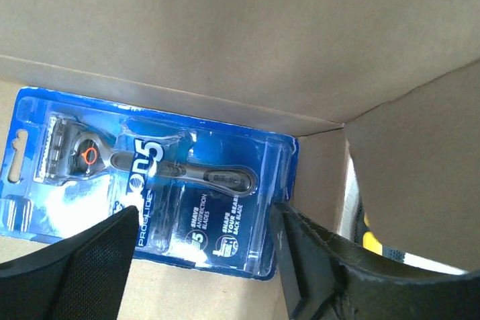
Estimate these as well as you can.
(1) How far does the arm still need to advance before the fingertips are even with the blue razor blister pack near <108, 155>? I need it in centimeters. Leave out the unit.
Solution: 4.5
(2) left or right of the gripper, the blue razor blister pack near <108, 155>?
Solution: left
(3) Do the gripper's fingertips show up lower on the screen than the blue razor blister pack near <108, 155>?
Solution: yes
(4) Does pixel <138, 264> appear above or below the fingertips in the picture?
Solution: below
